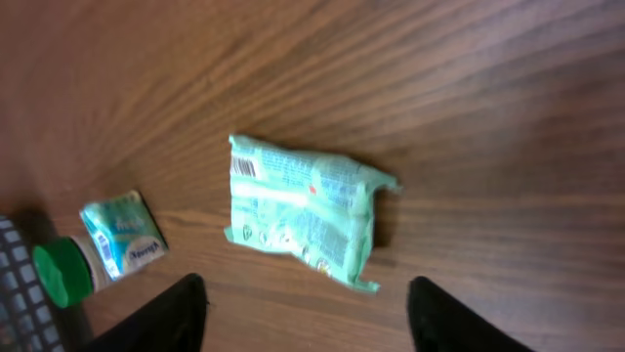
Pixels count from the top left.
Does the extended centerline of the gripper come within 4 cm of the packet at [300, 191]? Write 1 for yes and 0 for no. 1
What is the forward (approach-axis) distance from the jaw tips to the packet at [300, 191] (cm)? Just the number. 9.5
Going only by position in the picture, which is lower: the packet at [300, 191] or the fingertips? the fingertips
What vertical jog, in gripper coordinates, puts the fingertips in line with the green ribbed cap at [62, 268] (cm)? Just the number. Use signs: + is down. 12.7
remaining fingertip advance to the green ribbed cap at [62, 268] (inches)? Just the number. 6.0
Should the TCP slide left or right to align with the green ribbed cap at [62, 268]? left
